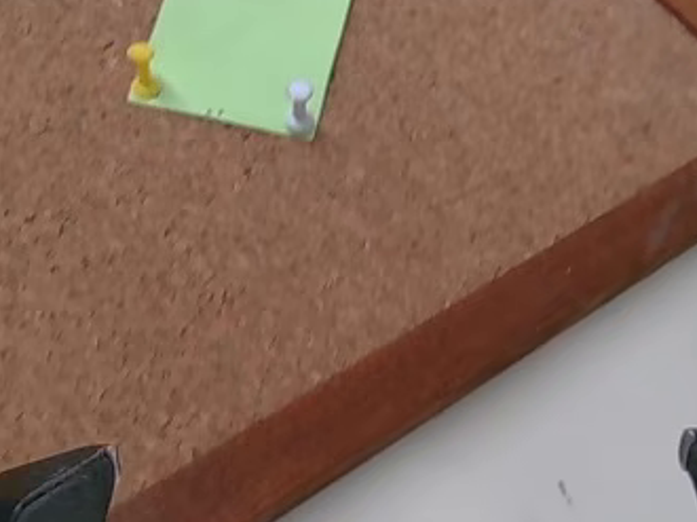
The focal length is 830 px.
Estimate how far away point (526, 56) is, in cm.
24.3
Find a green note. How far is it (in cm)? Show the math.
Location: (246, 24)
Opposite edges: (160, 7), (336, 51)
Apparent size = √((336 - 160)² + (51 - 7)²) = 181 px
Actual size ≈ 5.1 cm
Distance = focal length × actual size / apparent size = 830 × 5.1 / 181 = 23.4 cm
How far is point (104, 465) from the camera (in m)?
0.096
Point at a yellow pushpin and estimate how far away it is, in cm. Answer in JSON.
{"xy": [144, 87], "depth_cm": 21.5}
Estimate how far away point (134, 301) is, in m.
0.190
